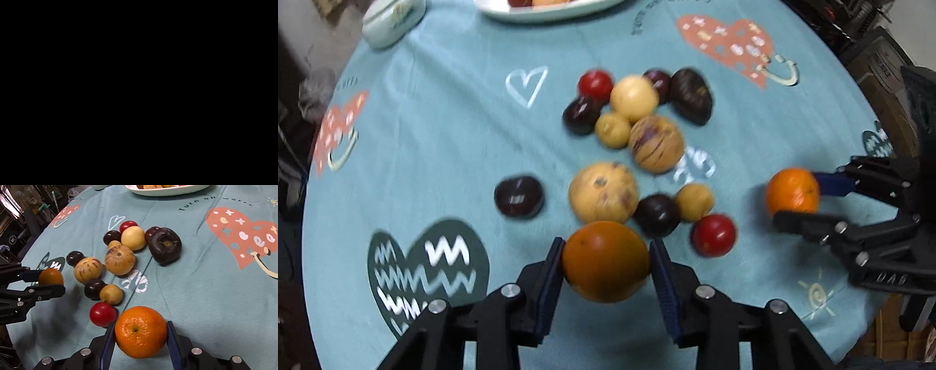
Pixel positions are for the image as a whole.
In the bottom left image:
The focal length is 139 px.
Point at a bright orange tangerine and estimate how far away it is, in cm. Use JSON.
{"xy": [141, 331], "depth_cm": 9.5}
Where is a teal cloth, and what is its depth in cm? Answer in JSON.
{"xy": [211, 301], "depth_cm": 14.2}
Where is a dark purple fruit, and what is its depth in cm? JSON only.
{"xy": [164, 245], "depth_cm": 17.2}
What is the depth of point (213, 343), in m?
0.12
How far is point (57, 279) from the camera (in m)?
0.15
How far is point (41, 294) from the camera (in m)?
0.12
